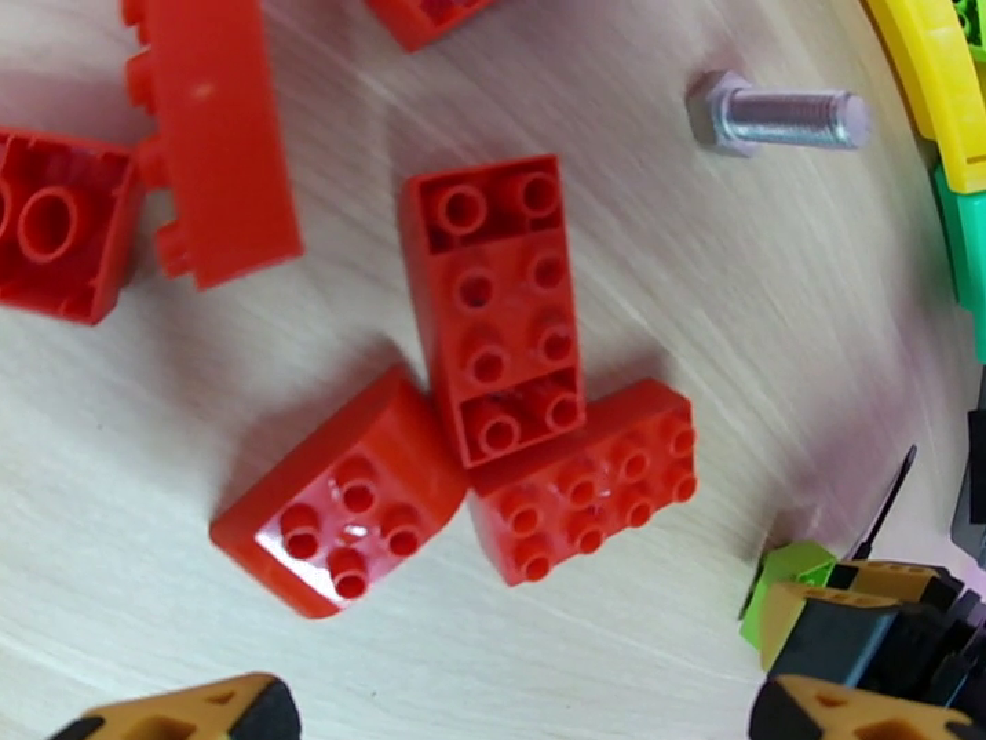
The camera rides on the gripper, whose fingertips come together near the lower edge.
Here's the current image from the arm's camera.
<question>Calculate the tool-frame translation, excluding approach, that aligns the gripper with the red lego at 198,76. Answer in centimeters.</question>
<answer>5.2cm to the left; 10.3cm up</answer>
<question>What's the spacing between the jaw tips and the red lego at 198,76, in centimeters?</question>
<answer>roughly 11.8cm</answer>
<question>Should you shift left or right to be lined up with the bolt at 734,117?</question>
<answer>right</answer>
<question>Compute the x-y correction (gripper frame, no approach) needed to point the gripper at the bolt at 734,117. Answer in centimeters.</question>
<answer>5.5cm to the right; 9.9cm up</answer>
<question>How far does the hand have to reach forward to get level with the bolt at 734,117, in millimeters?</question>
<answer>roughly 94mm</answer>
